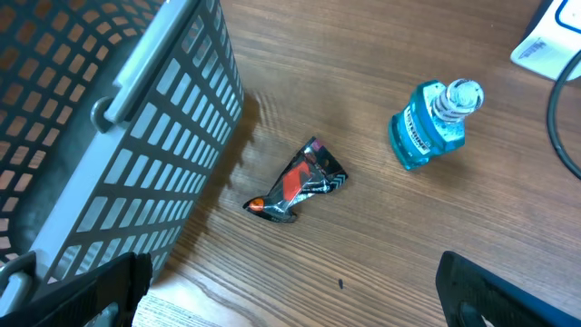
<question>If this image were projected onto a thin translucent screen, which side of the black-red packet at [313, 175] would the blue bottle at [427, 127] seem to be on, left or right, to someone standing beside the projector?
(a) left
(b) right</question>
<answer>b</answer>
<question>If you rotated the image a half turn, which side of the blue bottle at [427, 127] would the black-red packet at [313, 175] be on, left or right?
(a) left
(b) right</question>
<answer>b</answer>
